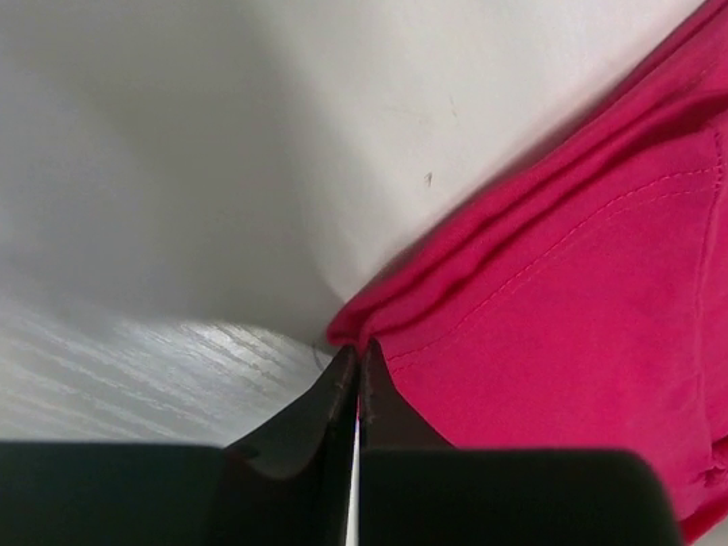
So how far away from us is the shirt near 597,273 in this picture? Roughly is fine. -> roughly 18 cm
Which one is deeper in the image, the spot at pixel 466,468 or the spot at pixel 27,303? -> the spot at pixel 27,303
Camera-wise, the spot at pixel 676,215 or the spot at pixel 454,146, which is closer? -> the spot at pixel 454,146
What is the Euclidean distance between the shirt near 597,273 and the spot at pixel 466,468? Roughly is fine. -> roughly 16 cm
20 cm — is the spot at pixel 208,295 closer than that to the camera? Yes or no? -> yes
